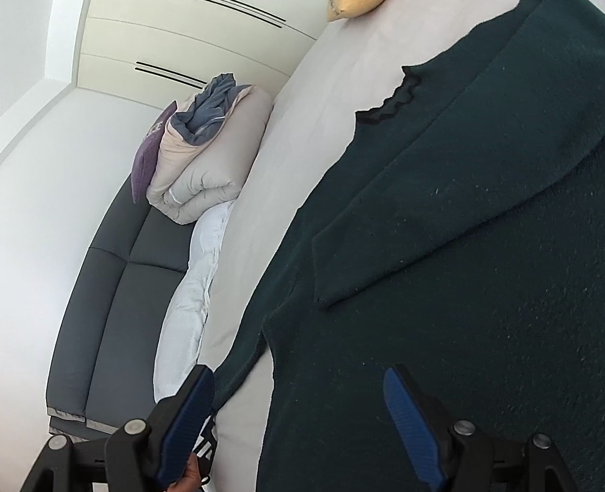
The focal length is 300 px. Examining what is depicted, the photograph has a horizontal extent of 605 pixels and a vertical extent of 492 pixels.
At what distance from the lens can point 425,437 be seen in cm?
6.8

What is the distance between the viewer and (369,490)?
5.51 inches

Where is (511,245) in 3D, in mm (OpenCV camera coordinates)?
(115, -4, 135)

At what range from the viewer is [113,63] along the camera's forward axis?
6.344ft

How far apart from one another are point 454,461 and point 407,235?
6.94 inches

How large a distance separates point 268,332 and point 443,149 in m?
0.288

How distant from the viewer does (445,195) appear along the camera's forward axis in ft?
0.633

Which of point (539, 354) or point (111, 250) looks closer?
point (539, 354)

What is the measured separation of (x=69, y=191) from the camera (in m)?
1.608

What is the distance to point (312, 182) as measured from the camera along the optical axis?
0.471 m

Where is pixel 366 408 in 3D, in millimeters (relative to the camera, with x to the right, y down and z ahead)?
(46, 113, 182)

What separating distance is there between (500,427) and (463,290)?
82mm

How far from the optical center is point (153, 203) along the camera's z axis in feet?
4.982

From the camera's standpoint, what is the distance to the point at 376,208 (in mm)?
266

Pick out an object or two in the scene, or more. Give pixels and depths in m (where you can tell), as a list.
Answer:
- grey sofa (114, 293): 1.287 m
- rolled beige duvet (210, 159): 1.237 m
- pale bed sheet (296, 159)

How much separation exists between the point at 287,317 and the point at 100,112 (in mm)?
2819

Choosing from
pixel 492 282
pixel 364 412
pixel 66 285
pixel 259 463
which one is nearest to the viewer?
pixel 492 282

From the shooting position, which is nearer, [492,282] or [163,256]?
[492,282]
